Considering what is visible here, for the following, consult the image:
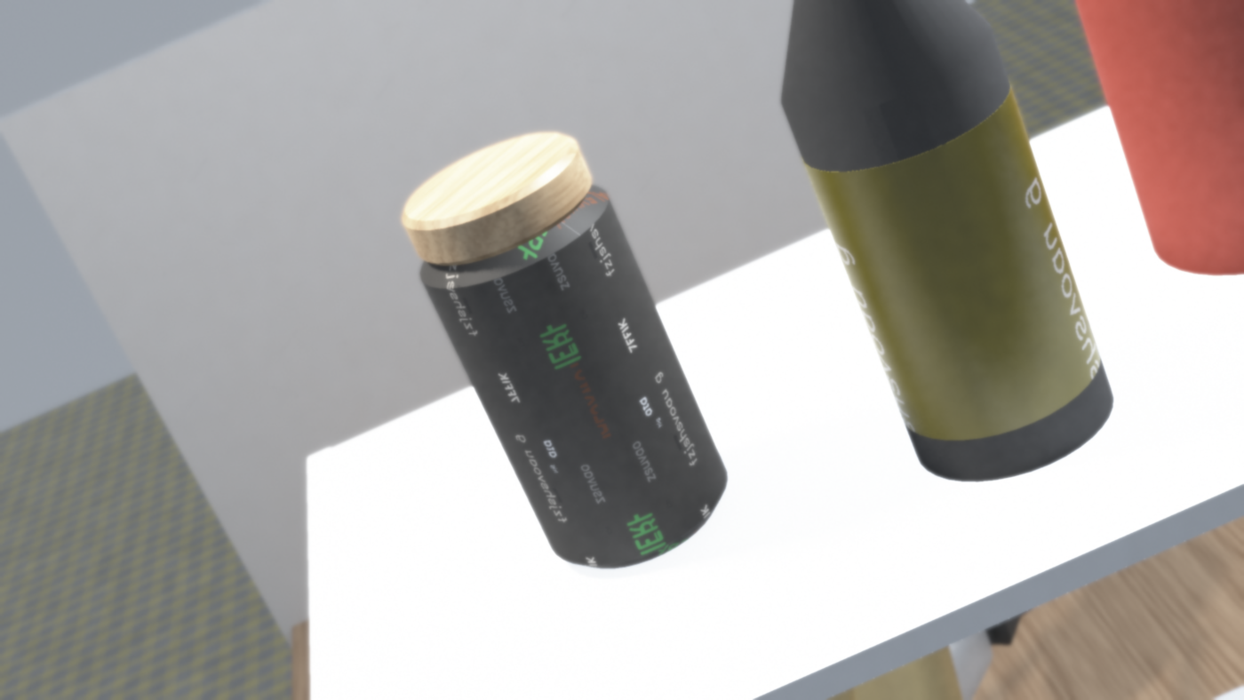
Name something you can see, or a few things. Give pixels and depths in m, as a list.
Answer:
- jar (566, 351): 0.570 m

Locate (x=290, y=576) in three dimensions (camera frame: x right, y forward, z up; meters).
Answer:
(-0.324, 1.931, -0.221)

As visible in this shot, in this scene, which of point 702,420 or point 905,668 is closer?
point 702,420

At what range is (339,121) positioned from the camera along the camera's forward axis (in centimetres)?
177.6

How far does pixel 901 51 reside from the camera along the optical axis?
519 millimetres

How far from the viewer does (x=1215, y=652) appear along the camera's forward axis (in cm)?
137.9

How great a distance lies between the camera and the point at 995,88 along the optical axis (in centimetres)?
53.2

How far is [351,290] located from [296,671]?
366mm

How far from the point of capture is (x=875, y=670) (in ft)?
1.723

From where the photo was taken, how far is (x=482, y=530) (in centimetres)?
66.7

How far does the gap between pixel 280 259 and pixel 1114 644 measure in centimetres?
82.8

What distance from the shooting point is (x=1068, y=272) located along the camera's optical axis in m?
0.561

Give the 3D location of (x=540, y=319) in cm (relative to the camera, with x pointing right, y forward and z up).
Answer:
(-2.3, 56.6, 0.9)

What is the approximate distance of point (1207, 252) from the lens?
0.621 metres

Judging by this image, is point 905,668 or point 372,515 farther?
point 905,668

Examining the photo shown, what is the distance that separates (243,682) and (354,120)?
200.2 cm

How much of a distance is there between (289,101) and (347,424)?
0.318 m

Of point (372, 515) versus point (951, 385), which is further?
point (372, 515)
